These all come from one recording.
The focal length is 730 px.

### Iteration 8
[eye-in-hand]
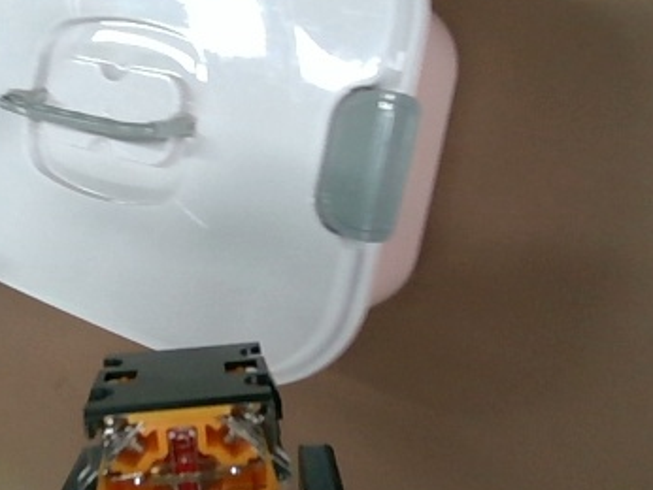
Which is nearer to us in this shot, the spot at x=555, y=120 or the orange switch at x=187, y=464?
the orange switch at x=187, y=464

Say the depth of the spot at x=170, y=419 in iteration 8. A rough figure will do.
13 centimeters


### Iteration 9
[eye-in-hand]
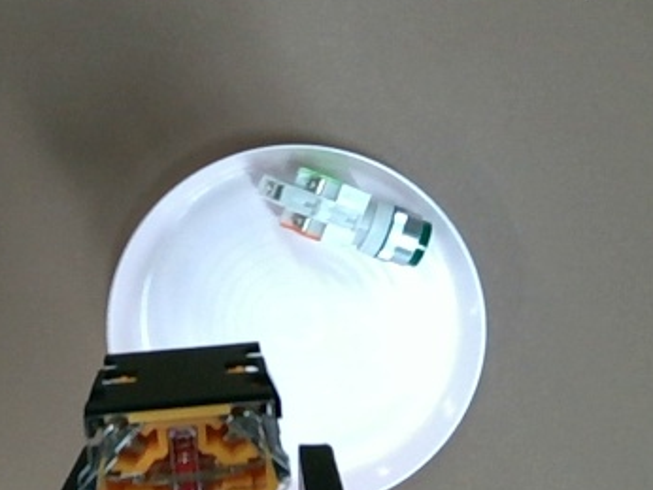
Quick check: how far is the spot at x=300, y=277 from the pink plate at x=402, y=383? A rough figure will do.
7 centimeters

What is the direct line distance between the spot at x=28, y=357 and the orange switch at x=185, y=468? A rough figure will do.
28 centimeters

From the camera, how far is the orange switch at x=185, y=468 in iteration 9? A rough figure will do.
13 centimeters

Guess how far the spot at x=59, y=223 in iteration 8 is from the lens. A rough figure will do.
40 centimeters

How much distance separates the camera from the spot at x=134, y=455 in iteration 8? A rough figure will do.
13 centimeters

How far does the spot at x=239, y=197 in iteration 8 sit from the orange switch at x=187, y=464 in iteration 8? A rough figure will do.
23 centimeters

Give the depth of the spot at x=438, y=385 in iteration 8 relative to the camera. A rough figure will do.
47 centimeters

